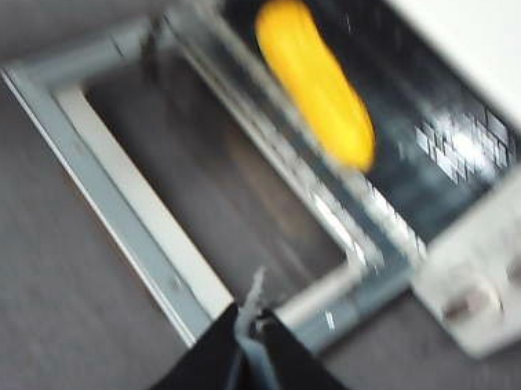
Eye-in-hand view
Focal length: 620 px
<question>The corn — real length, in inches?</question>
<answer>5.4</answer>
